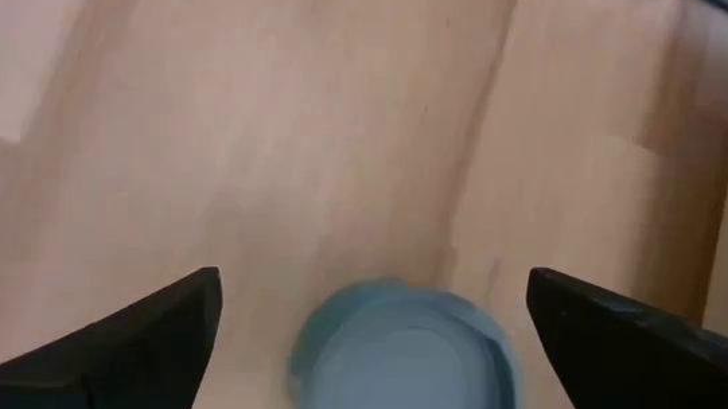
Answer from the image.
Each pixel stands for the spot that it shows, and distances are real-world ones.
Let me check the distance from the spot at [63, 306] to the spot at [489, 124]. 15.2 cm.
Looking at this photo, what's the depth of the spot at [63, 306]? 11.9 cm.
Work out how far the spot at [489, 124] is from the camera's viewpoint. 16.5 cm.
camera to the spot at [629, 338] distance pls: 7.7 cm.
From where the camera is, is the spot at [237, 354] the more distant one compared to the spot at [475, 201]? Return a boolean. False
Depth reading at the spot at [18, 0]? 12.0 cm.
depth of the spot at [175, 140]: 13.1 cm.
